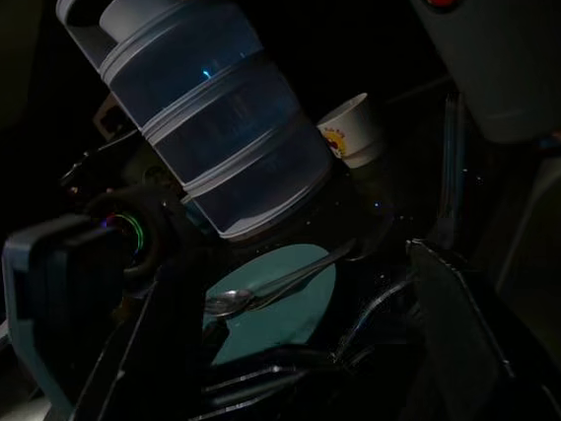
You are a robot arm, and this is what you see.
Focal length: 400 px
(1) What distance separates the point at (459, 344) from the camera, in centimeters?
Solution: 8.0 cm.
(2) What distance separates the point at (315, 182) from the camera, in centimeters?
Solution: 58.6 cm.
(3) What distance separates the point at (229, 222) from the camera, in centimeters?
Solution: 62.0 cm.
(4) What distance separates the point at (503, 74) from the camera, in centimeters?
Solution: 32.2 cm.
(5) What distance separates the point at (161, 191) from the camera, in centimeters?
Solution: 65.5 cm.
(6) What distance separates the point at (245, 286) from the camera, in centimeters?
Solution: 43.0 cm.
